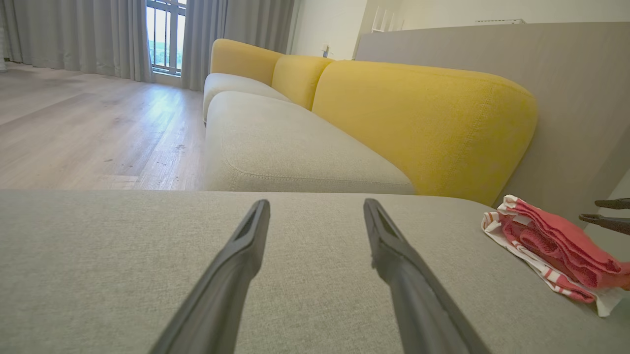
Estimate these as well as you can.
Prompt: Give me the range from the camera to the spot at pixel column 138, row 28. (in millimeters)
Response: 2618 mm

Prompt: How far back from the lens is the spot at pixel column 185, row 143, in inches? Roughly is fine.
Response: 56 in

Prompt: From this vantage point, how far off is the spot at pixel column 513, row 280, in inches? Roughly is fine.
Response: 11 in

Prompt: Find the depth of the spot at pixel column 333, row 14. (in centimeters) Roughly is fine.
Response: 204 cm

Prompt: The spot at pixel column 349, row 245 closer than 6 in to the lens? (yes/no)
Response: no

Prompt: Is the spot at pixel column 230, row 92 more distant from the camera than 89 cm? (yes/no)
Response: yes

